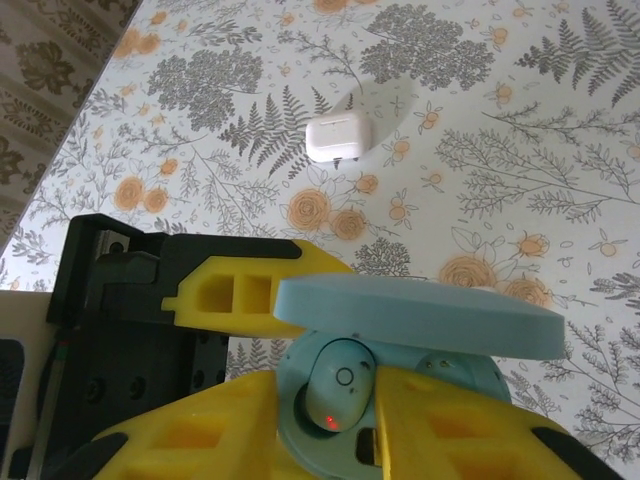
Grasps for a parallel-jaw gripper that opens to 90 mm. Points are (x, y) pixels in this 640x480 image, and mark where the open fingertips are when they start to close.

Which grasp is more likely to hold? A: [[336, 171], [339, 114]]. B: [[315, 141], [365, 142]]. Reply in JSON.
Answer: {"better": "A", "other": "too_narrow"}

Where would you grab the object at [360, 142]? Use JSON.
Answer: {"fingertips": [[335, 102], [347, 183]]}

